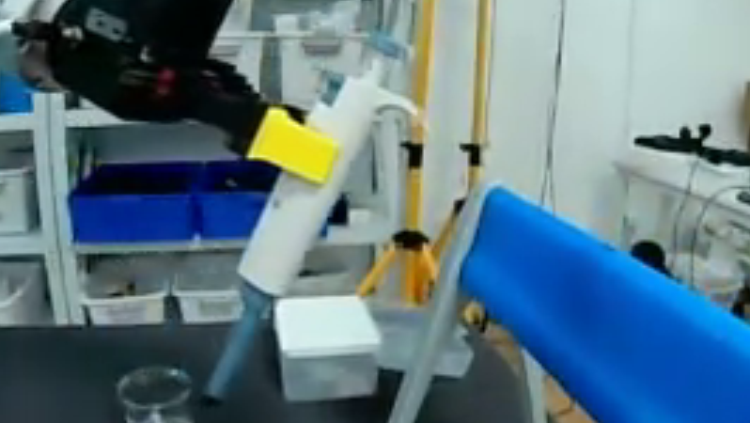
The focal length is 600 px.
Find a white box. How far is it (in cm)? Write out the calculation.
Pixel: (325, 334)
Edges: (279, 351), (380, 345)
Span in pixels = sqrt((380 - 279)**2 + (351 - 345)**2) = 101 px
Actual span ~ 10.5 cm
Distance from the camera = focal length * actual span / span in pixels = 600 * 10.5 / 101 = 62.4 cm
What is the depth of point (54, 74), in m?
0.306
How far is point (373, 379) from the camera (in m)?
0.624
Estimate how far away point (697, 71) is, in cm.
276.2
